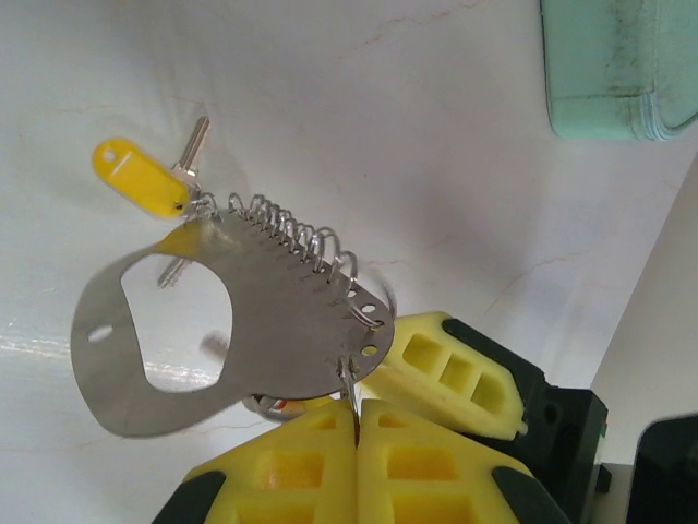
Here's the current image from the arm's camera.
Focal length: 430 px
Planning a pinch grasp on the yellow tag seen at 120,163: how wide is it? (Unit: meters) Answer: 0.022 m
